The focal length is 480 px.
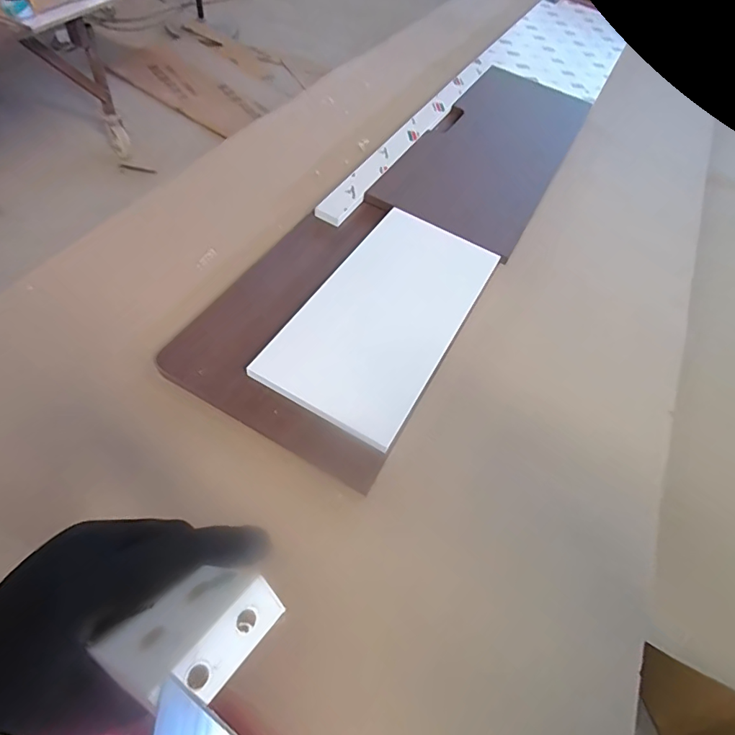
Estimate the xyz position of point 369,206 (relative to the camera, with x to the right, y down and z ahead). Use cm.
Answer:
(0.3, -30.3, 89.8)

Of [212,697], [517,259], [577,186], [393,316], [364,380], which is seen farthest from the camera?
[577,186]

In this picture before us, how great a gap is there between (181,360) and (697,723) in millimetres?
1480

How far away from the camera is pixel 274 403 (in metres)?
0.64

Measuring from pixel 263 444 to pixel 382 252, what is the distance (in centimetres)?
39.8

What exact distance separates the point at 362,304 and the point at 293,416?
22.1 centimetres

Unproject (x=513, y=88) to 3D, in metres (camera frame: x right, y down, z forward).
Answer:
(0.377, -0.721, 1.231)

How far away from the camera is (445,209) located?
0.93m

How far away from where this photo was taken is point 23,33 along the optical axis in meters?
1.40

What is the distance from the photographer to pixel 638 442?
0.69m

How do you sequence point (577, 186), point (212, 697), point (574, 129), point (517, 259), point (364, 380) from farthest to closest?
point (574, 129) > point (577, 186) > point (517, 259) > point (364, 380) > point (212, 697)

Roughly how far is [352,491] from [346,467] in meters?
0.03

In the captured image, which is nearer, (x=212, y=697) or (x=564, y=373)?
(x=212, y=697)

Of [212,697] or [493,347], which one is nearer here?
[212,697]

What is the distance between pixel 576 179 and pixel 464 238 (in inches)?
13.92

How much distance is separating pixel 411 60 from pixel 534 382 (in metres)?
1.08

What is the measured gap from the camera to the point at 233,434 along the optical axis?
61.1 cm

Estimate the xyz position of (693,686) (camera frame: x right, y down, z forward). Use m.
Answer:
(0.840, 0.821, 1.228)

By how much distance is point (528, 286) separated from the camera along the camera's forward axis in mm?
804

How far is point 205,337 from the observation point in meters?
0.69

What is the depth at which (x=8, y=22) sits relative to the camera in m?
1.38

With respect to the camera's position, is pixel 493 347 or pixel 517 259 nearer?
pixel 493 347

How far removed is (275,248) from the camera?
0.81m
